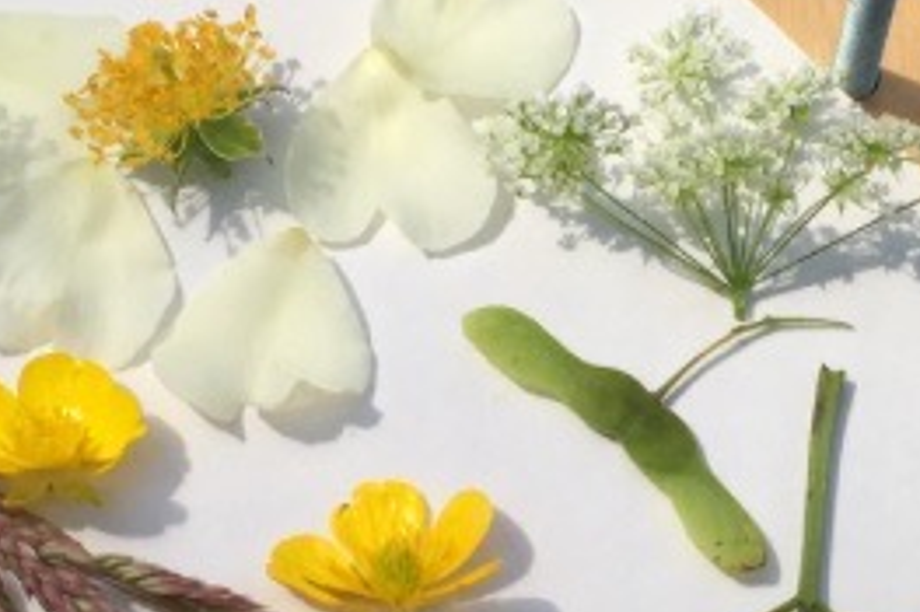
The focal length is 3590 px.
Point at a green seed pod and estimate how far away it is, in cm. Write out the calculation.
Pixel: (624, 428)
Opposite edges: (473, 309), (767, 554)
Span in the image = √((767 - 473)² + (554 - 309)²) = 383 px
True span ≈ 4.2 cm
Distance = focal length · true span / span in the image = 3590 · 4.2 / 383 = 39.4 cm
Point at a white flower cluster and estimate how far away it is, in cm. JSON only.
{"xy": [732, 162], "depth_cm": 39.6}
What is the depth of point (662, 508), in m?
0.398
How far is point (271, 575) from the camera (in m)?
0.392
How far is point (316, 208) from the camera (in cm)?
40.4
